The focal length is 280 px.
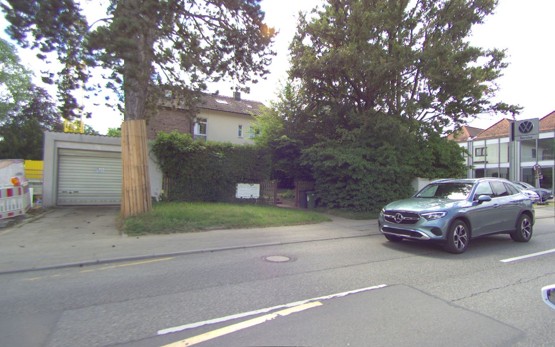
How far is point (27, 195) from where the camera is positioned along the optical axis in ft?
37.1

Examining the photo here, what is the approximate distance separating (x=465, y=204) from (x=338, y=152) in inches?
246

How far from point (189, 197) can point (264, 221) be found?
610cm

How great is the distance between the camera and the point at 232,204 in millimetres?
12244

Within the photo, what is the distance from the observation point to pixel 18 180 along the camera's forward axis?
9.62 meters

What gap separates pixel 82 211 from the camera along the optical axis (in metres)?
10.6

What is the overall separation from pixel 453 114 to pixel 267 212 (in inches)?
409

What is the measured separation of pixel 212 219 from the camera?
886 cm

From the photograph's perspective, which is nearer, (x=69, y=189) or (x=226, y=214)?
(x=226, y=214)

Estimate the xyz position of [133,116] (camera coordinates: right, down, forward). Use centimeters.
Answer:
(-484, -189, 941)

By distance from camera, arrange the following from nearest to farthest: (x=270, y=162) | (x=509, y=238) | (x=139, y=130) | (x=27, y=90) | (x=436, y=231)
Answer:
(x=436, y=231)
(x=509, y=238)
(x=139, y=130)
(x=270, y=162)
(x=27, y=90)

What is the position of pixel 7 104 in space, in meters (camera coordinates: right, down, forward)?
(-57.89, -14.57, 60.43)

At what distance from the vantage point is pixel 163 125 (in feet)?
75.3

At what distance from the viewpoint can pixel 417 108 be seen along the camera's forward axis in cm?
1312

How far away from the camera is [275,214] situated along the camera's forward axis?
10.1 meters

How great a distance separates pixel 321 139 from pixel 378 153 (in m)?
4.04

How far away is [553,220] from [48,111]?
319ft

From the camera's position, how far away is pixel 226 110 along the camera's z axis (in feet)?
88.6

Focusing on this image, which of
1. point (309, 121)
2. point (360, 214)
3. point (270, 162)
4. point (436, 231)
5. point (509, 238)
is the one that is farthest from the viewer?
point (270, 162)

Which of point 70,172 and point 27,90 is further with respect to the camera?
point 27,90

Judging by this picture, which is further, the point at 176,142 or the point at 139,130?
the point at 176,142

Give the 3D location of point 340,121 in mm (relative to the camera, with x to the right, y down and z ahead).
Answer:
(3390, -2872, 15734)

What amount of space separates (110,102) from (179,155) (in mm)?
3388
